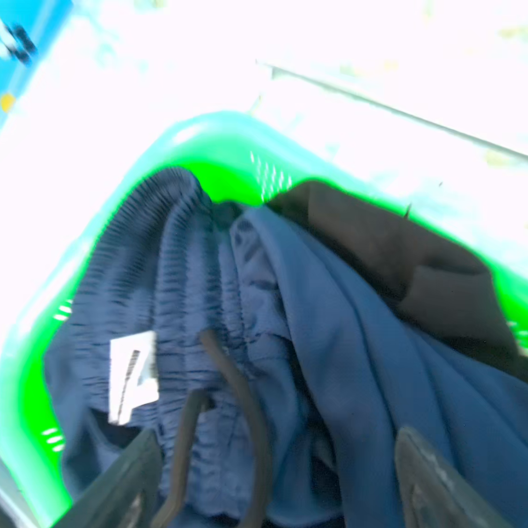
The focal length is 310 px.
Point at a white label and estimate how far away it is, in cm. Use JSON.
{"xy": [134, 377], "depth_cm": 14.1}
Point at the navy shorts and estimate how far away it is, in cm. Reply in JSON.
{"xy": [407, 358], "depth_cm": 12.4}
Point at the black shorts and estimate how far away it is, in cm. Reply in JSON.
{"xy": [407, 258], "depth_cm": 15.6}
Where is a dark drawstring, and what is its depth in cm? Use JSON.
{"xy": [254, 429], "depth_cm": 11.7}
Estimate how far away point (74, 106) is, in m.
0.41
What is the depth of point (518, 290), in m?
0.15
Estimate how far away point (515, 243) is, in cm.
24.9
